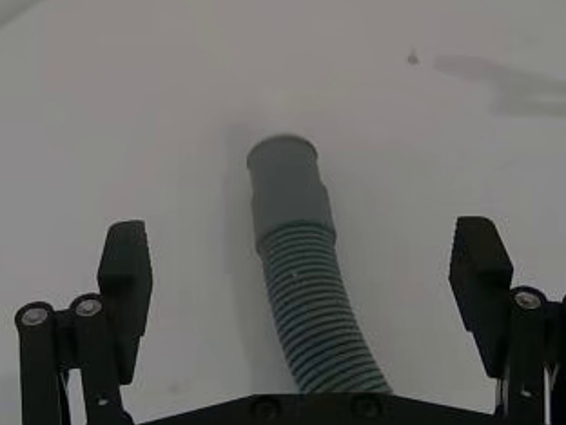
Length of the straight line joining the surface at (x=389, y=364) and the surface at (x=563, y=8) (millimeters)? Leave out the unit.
185

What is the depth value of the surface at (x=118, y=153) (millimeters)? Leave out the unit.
300

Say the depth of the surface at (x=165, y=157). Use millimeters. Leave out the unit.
296

